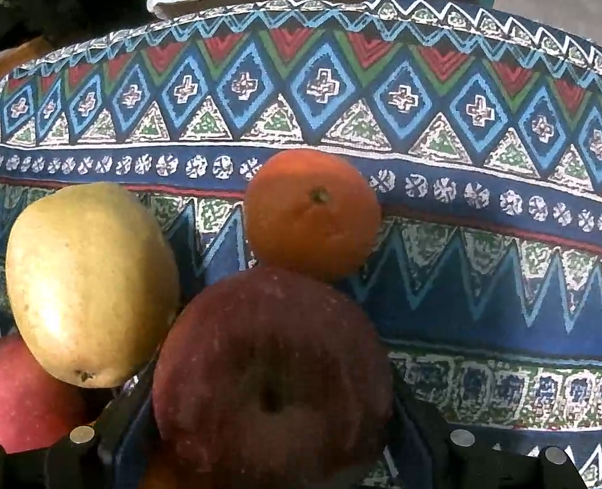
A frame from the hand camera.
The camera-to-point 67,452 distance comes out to 5.6 centimeters.
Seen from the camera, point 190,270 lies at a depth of 14.8 centimeters.
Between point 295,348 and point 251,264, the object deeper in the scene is point 251,264.
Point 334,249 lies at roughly 10.5 centimeters from the camera.
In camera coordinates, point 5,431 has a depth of 7.3 centimeters.
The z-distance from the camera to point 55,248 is 9.0 centimeters.
